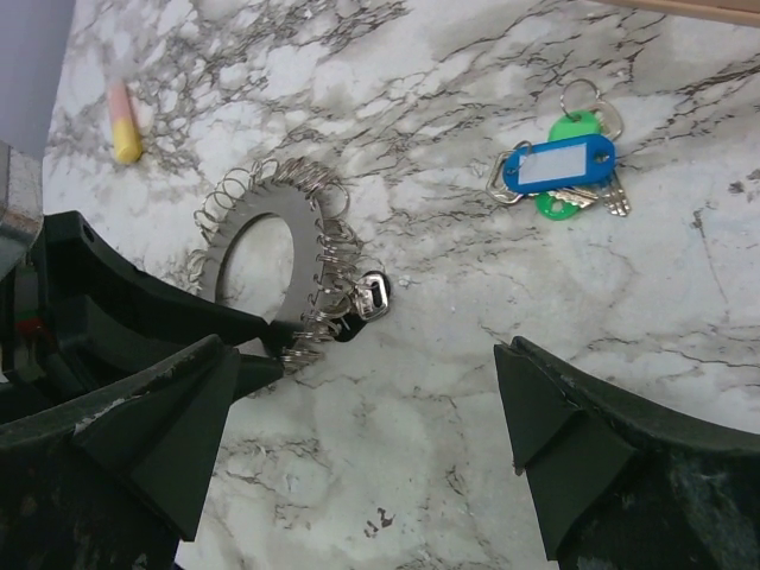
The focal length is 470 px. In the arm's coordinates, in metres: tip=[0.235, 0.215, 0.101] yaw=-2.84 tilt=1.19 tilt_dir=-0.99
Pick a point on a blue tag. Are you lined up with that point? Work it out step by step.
Blue tag: at (578, 160)
Going straight down, the gripper lands at: (478, 364)
Offset right in the image ≈ 0.057 m
Offset up in the image ≈ 0.082 m
Image right, in the arm's axes = (cos(yaw), sin(yaw)) = (cos(-2.84), sin(-2.84)) = (-0.955, -0.297)
Image up, in the arm's axes = (-sin(yaw), cos(yaw)) = (0.297, -0.955)
Move = offset right × image right + offset up × image up = 0.057 × (-0.955, -0.297) + 0.082 × (0.297, -0.955) = (-0.030, -0.095) m
Goal = tip + move = (0.235, 0.215) + (-0.030, -0.095) = (0.205, 0.120) m
Distance to move = √((-0.030)² + (-0.095)²) = 0.100 m
Lined up (within 0.02 m)? 0.100 ≥ 0.02, so no
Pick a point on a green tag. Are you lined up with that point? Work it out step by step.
Green tag: at (587, 124)
Going straight down, the gripper lands at: (478, 364)
Offset right in the image ≈ 0.061 m
Offset up in the image ≈ 0.099 m
Image right, in the arm's axes = (cos(yaw), sin(yaw)) = (cos(-2.84), sin(-2.84)) = (-0.955, -0.297)
Image up, in the arm's axes = (-sin(yaw), cos(yaw)) = (0.297, -0.955)
Move = offset right × image right + offset up × image up = 0.061 × (-0.955, -0.297) + 0.099 × (0.297, -0.955) = (-0.029, -0.113) m
Goal = tip + move = (0.235, 0.215) + (-0.029, -0.113) = (0.206, 0.102) m
Distance to move = √((-0.029)² + (-0.113)²) = 0.117 m
Lined up (within 0.02 m)? 0.117 ≥ 0.02, so no
